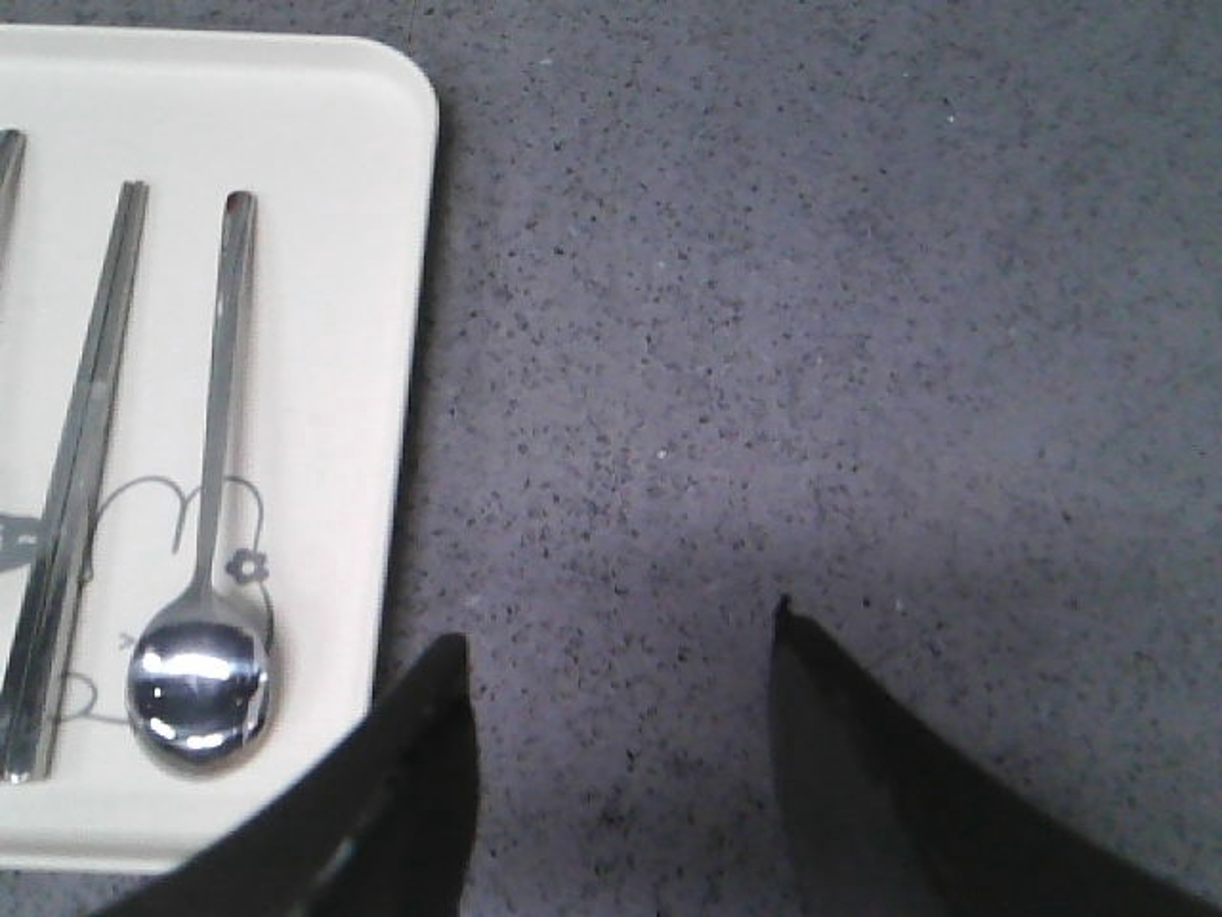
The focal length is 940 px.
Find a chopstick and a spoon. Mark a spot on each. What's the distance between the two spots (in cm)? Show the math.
Chopstick: pixel (31, 692), depth ~ 25.2 cm
Spoon: pixel (197, 673), depth ~ 24.8 cm
Offset in the image plane ~ 4.6 cm
Depth offset = 25.2 - 24.8 = 0.4 cm
Distance = sqrt(offset in the image plane**2 + depth offset**2) = sqrt(4.6**2 + 0.4**2) = 4.6 cm
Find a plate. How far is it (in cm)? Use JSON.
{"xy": [319, 125], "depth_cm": 32.5}
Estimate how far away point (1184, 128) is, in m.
0.337
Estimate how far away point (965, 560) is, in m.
0.274
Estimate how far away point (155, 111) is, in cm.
32.6
